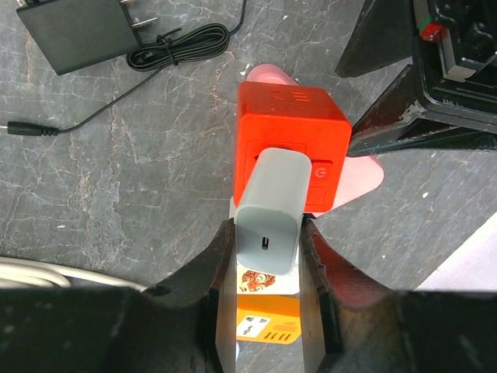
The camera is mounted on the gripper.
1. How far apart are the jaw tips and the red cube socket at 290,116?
It measures 0.057 m.
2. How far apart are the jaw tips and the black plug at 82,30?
It measures 0.143 m.
